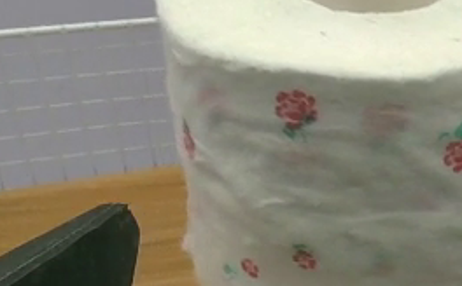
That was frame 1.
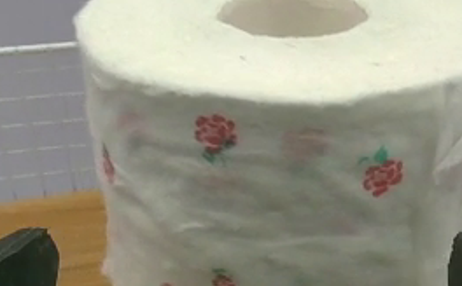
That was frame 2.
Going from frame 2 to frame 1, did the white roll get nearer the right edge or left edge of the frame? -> Right edge
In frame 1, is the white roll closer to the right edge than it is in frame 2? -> Yes
